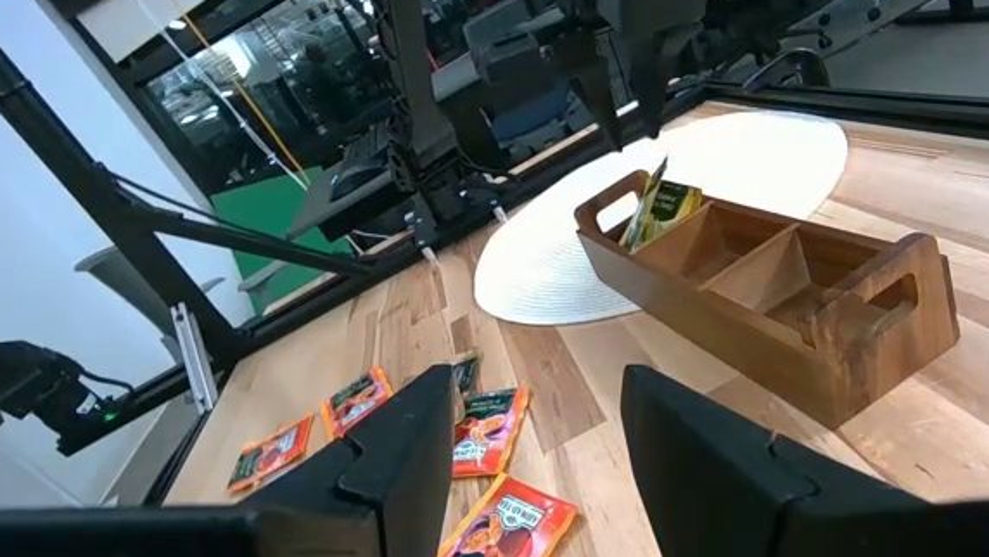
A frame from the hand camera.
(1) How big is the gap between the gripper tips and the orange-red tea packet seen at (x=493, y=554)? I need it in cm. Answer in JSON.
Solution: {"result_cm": 21.3}
